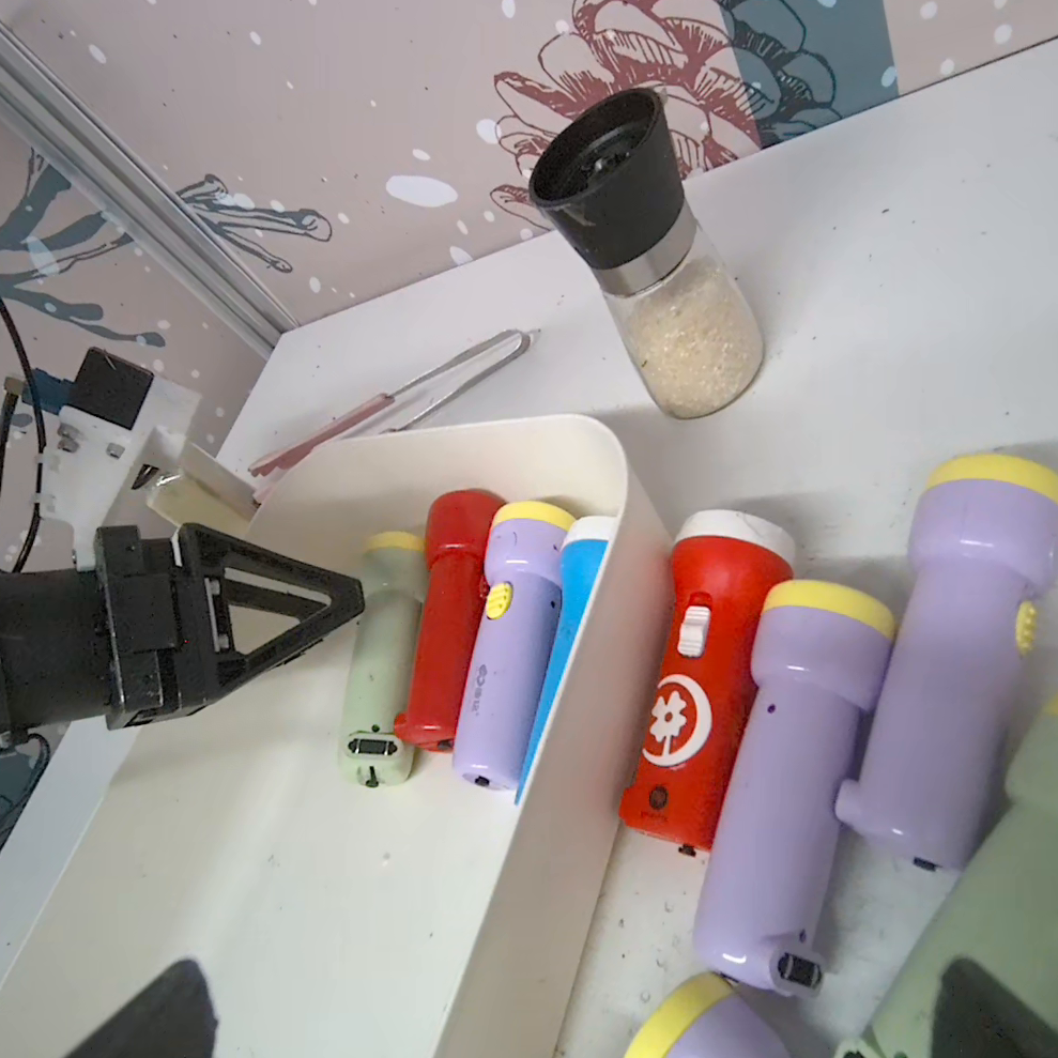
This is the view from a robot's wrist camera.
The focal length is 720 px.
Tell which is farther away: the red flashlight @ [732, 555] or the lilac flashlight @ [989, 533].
the red flashlight

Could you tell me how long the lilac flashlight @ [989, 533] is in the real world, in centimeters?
about 12 cm

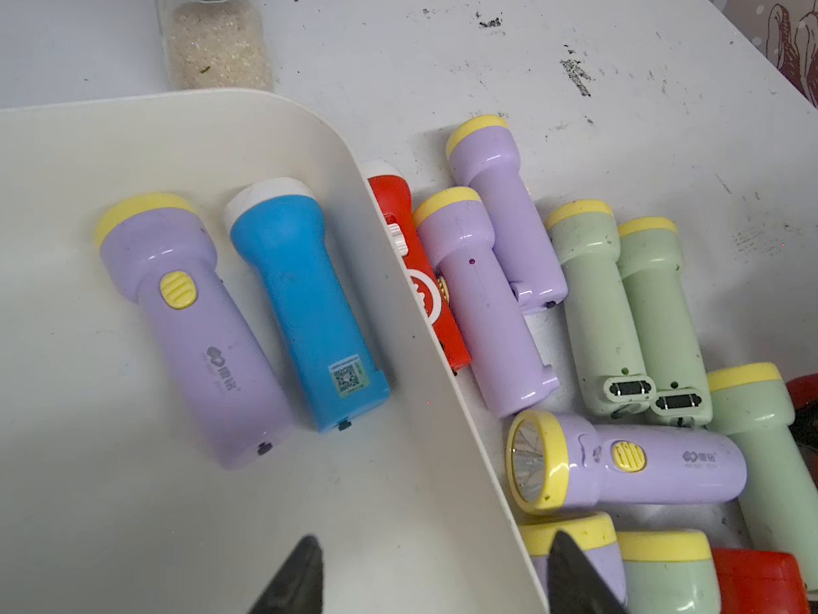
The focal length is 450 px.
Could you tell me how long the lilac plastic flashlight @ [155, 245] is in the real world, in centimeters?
about 12 cm

